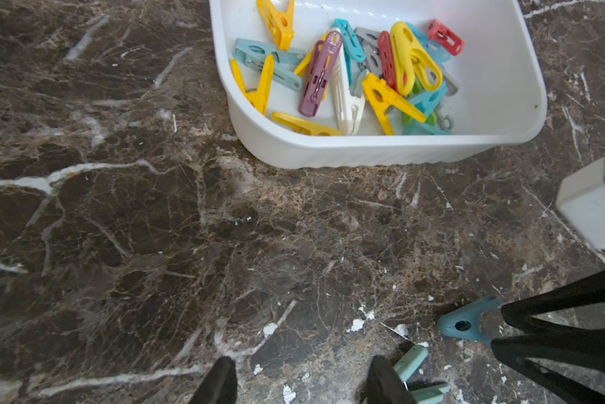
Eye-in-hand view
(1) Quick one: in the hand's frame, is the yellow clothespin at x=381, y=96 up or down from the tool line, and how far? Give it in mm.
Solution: Up 63 millimetres.
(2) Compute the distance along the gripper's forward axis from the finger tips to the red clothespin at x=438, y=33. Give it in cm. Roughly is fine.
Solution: 24 centimetres.
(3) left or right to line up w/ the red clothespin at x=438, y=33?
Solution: Right.
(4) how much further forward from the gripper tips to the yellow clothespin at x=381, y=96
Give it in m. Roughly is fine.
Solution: 0.18 metres.
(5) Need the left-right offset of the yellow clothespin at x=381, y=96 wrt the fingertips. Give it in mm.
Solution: Right 65 millimetres.
